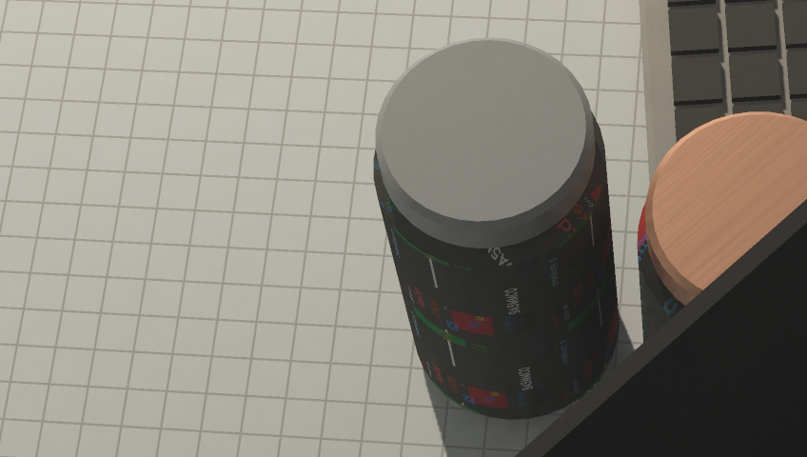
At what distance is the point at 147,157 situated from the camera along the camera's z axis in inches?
35.91

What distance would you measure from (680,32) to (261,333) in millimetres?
172

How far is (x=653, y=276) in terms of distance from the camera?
0.753 m

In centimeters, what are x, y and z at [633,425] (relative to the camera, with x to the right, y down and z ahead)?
(5.5, 4.7, 64.5)

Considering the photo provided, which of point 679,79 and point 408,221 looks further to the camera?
point 679,79

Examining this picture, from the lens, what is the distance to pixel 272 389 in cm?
86.9

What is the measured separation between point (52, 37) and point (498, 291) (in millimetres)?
245

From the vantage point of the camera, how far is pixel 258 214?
35.34 inches

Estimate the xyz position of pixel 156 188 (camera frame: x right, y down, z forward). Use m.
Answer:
(-0.084, -0.013, 0.906)

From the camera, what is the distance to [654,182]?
74.7 cm

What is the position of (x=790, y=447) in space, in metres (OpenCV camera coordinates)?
(0.110, 0.062, 0.760)

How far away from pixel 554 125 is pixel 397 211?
51 mm

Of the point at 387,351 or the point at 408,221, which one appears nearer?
the point at 408,221

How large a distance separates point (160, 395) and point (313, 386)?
0.165 feet

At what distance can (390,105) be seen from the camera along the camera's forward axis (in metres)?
0.751

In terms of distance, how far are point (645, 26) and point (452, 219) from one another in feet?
0.621

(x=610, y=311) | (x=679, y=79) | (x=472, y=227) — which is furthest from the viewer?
(x=679, y=79)

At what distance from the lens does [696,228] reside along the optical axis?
738mm

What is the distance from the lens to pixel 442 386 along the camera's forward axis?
2.786 feet

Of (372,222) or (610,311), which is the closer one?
(610,311)

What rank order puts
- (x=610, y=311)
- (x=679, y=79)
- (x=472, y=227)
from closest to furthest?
1. (x=472, y=227)
2. (x=610, y=311)
3. (x=679, y=79)

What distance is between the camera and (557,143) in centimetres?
74.0

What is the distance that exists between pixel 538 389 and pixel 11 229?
19.6cm
